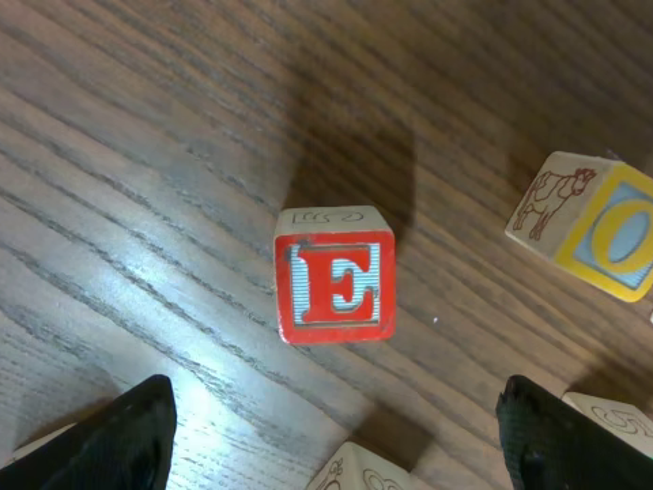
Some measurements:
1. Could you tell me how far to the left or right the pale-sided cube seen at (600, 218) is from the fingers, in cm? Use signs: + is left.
-6.8
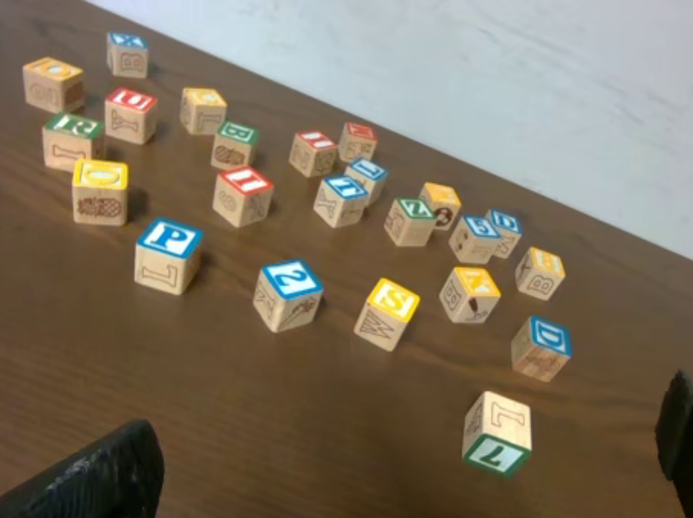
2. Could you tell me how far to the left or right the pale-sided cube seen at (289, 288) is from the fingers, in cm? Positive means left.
+6.6
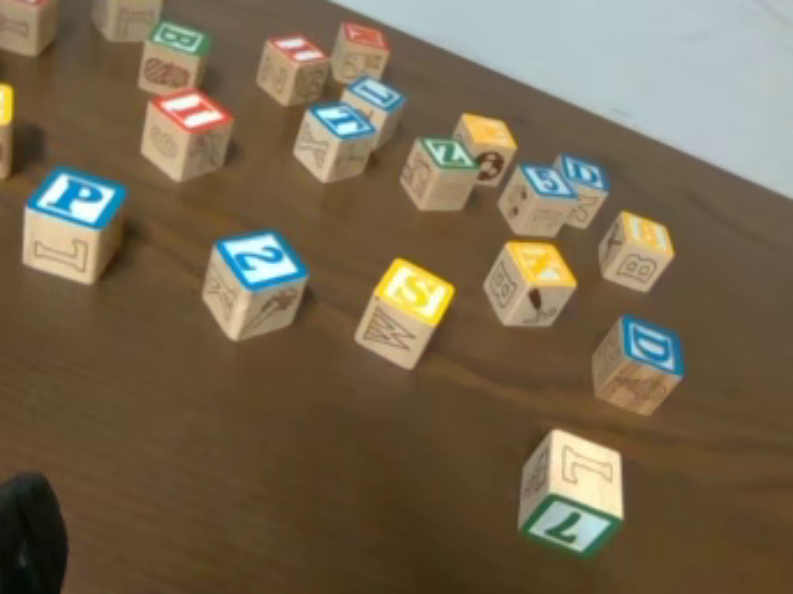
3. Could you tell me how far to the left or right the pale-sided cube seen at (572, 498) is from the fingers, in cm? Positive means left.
-5.3
